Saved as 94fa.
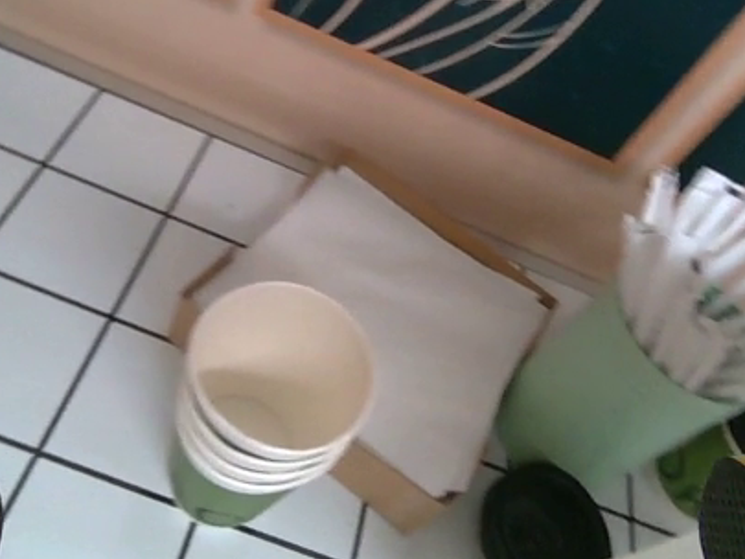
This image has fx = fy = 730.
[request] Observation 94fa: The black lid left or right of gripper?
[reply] Right.
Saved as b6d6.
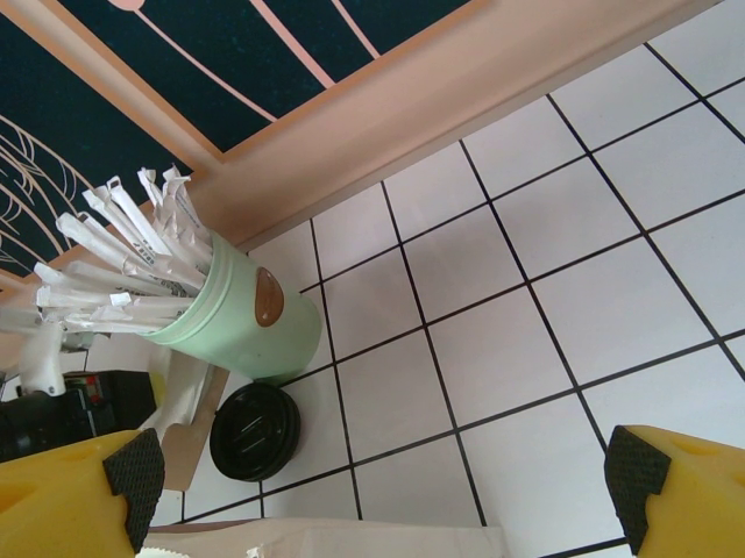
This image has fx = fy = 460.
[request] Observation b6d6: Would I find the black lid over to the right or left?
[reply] Left.
